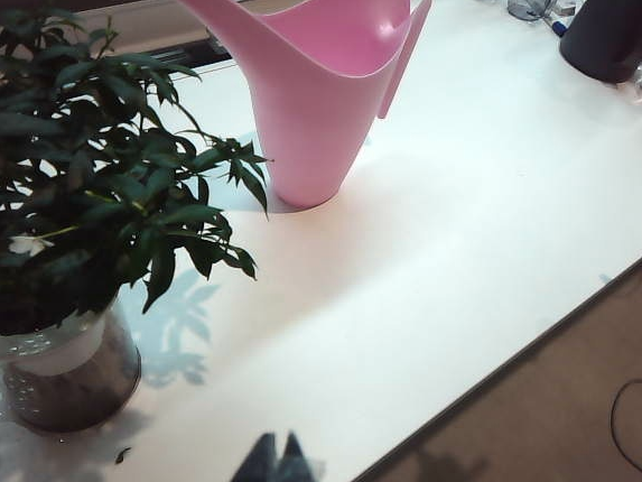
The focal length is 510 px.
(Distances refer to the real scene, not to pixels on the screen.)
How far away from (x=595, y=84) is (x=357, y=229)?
0.571m

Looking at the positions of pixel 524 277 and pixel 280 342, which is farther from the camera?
pixel 524 277

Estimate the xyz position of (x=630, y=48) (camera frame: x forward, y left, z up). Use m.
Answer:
(0.832, -0.506, 0.315)

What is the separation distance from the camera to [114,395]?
41.4 cm

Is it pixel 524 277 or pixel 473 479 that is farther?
pixel 473 479

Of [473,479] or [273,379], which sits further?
[473,479]

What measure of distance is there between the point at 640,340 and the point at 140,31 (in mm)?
1532

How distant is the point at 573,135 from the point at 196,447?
68.0cm

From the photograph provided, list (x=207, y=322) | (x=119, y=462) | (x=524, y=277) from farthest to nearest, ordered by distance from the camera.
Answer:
(x=524, y=277)
(x=207, y=322)
(x=119, y=462)

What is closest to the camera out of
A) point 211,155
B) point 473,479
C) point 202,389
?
point 211,155

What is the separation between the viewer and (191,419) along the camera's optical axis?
42.9 cm

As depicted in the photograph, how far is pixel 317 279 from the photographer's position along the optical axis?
1.762 feet

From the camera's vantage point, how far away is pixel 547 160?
716 millimetres

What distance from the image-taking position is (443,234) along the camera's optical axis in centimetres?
60.0

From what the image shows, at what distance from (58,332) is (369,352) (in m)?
0.275

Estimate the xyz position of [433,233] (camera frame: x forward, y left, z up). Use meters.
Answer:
(0.599, -0.133, 0.009)

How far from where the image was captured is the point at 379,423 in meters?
0.446

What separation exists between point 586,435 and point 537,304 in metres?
0.950

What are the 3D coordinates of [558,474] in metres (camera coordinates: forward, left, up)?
(1.204, -0.568, -0.560)

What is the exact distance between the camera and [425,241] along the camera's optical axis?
23.22 inches

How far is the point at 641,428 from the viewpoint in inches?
51.44

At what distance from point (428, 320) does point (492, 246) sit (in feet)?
0.466

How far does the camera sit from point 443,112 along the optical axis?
0.761m
